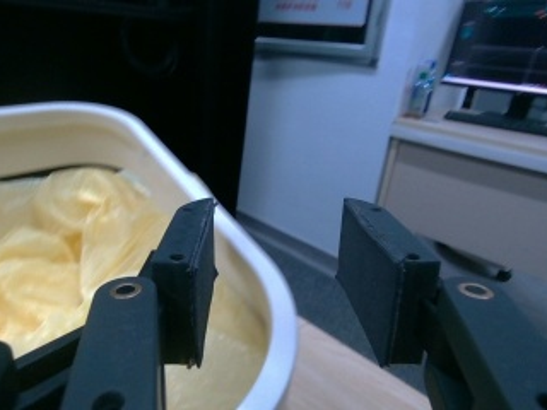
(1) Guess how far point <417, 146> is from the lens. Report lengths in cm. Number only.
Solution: 137.6
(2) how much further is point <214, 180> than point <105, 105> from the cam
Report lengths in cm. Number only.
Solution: 31.8
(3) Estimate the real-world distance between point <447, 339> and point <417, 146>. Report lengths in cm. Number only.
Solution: 141.7
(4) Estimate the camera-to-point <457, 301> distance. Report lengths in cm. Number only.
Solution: 6.6
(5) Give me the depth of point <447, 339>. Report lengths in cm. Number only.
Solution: 6.7
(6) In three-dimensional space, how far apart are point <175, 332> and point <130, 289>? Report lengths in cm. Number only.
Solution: 1.4
